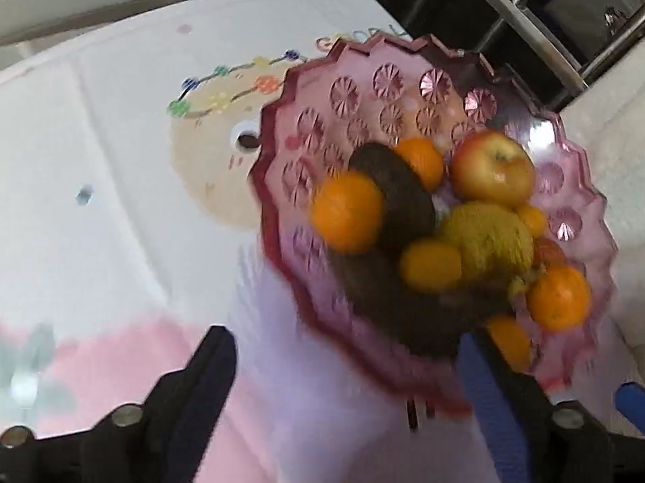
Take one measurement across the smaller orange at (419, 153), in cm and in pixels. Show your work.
Physical span: about 3.8 cm
Endpoints: (408, 138), (441, 181)
Apparent span = sqrt((441 - 408)^2 + (181 - 138)^2) = 54 px
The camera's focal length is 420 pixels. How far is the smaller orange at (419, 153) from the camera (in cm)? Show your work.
Depth = focal length * physical span / apparent span = 420 * 3.8 / 54 = 29.6 cm
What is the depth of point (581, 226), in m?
0.301
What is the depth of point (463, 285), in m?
0.254
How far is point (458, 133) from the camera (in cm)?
33.8
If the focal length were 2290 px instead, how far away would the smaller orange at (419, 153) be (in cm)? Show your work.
Depth = focal length * physical span / apparent span = 2290 * 3.8 / 54 = 161.1 cm
